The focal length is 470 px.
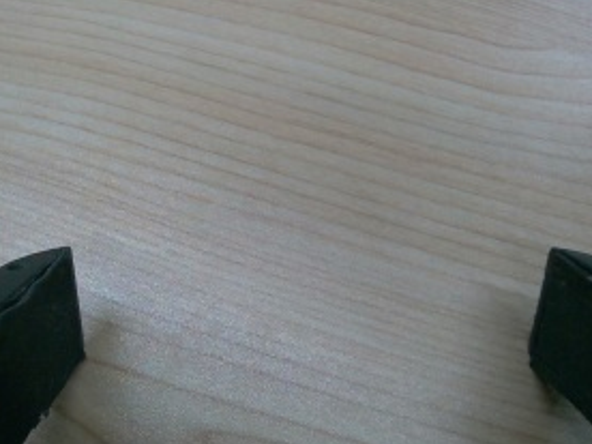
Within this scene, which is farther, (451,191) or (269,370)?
(451,191)

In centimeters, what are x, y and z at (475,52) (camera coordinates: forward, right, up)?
(13.8, 5.1, 4.9)

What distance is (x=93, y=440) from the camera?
0.276 ft

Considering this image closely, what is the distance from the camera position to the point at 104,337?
93mm

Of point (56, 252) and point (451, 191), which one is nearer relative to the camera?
point (56, 252)

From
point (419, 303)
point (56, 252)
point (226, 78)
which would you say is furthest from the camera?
point (226, 78)

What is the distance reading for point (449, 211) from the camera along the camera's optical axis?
11.2cm

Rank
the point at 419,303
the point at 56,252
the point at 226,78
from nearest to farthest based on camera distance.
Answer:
the point at 56,252 < the point at 419,303 < the point at 226,78

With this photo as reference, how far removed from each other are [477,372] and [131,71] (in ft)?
0.375

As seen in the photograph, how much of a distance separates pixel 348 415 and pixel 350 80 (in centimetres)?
8.7

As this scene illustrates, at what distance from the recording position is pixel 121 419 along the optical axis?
86mm

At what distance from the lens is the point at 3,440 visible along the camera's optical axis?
0.194ft

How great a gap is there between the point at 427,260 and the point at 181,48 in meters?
0.090

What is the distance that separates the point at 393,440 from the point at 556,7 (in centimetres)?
13.8

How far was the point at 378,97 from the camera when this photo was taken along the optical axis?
128 millimetres

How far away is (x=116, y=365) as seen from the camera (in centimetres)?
9.1

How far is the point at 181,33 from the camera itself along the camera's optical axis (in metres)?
0.136

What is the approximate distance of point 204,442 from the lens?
0.085 m

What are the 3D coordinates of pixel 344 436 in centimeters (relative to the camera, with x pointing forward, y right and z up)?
(8.8, 0.9, -4.0)

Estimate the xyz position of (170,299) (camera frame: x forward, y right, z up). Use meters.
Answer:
(0.098, -0.027, -0.017)

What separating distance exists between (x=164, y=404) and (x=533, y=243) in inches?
3.45

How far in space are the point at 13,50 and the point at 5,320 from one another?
10.4 centimetres

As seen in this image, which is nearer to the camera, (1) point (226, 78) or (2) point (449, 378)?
(2) point (449, 378)
